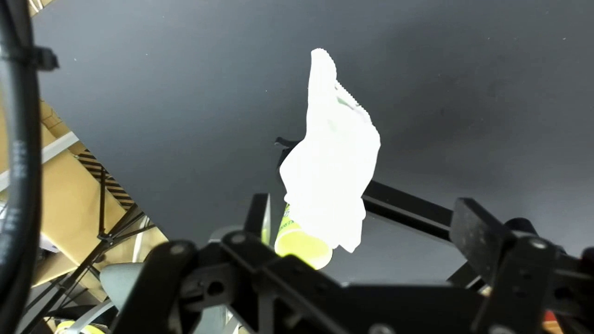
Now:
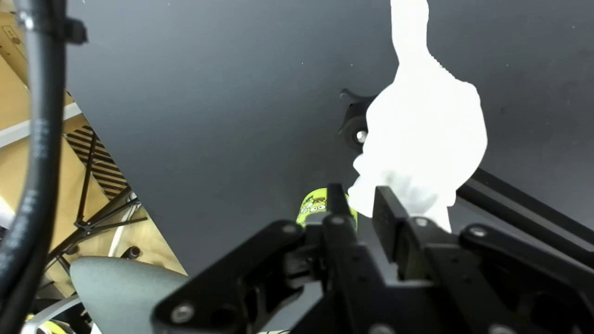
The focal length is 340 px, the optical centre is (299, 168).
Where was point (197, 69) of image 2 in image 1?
[179, 105]
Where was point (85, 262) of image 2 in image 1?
[112, 269]
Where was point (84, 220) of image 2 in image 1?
[106, 232]
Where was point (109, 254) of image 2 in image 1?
[133, 259]
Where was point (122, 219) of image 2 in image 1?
[140, 226]
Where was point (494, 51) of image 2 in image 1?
[425, 65]
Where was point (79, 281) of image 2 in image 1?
[109, 286]
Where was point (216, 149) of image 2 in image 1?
[206, 168]
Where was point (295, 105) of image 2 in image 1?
[266, 126]
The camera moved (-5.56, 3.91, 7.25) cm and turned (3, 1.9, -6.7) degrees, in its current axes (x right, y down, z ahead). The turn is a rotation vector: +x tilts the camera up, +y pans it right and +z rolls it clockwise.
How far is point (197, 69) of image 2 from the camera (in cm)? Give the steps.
Match in image 1: (179, 105)
Lens distortion: small
Corrected for the turn = (179, 105) rotated by (-3, -1.9, 6.7) degrees = (175, 108)
Disparity in y = 108 - 69 = 39 px
Pixels from centre = 108 - 168 = -60 px
Depth = (focal length * move down - pixels from centre * move ahead) / disparity = (340 * 3.91 - (-60) * 7.25) / 39 = (1329.4 - (-435)) / 39 = 1764.4 / 39 = 45.2 cm
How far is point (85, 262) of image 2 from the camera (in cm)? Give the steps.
Match in image 1: (112, 269)
Lens distortion: small
Corrected for the turn = (112, 269) rotated by (-3, -1.9, 6.7) degrees = (82, 267)
Disparity in y = 267 - 262 = 5 px, too small to triangulate
Depth ≈ 114.9 cm
